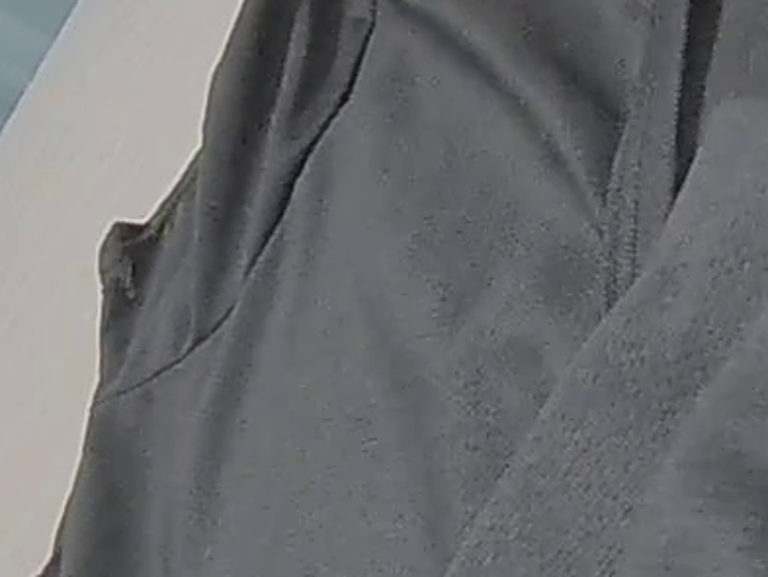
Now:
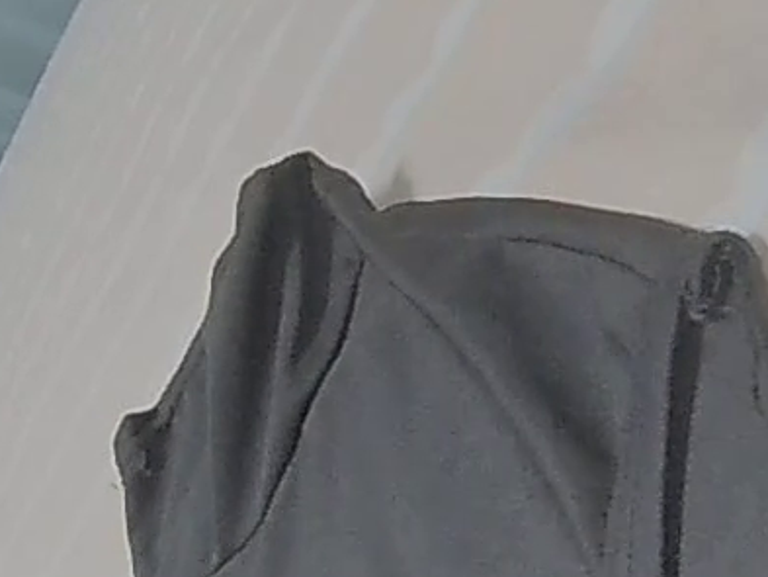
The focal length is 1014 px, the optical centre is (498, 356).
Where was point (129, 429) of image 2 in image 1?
[117, 238]
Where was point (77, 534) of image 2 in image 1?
[45, 393]
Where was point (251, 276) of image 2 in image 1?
[258, 35]
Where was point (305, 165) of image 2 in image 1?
out of view
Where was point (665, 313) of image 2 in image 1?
out of view
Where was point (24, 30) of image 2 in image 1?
out of view
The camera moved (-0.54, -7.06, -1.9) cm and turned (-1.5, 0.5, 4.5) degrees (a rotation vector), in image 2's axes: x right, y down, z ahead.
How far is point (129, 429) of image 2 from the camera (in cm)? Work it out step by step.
Same point in image 1: (117, 238)
Lens distortion: too large to triangulate
Estimated depth ~ 39.0 cm
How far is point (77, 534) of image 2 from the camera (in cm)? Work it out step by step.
Same point in image 1: (45, 393)
Lens distortion: too large to triangulate
Estimated depth ~ 46.2 cm
